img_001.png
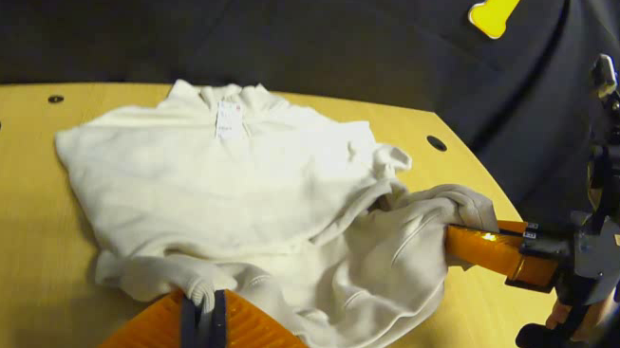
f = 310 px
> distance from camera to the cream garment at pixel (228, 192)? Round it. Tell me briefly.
Depth: 12 inches.
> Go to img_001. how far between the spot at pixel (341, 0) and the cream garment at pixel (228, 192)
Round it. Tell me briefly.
~13 inches
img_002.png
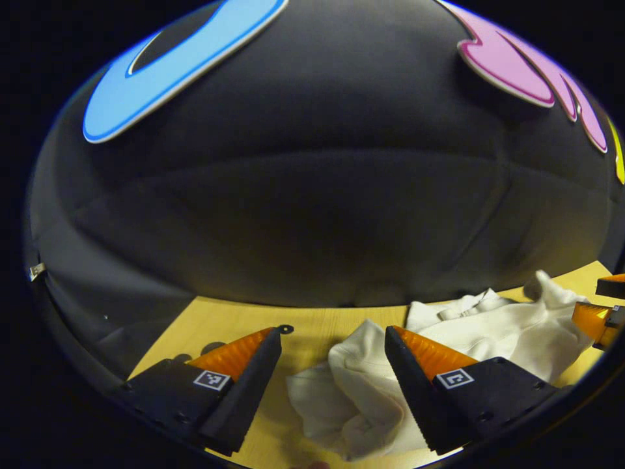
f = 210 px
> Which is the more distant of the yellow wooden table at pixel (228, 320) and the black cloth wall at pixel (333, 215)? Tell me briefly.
The farther one is the yellow wooden table.
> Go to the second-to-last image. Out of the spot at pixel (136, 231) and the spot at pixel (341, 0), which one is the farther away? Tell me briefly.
The spot at pixel (341, 0), I'd say.
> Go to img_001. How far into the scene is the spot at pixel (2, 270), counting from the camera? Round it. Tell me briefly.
I'd say 6 inches.
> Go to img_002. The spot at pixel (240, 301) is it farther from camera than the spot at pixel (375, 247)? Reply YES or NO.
YES
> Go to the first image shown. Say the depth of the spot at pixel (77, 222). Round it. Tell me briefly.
Roughly 9 inches.
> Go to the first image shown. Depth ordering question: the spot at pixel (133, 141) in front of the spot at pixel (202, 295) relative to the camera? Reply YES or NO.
NO
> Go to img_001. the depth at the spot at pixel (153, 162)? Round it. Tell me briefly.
11 inches or so.
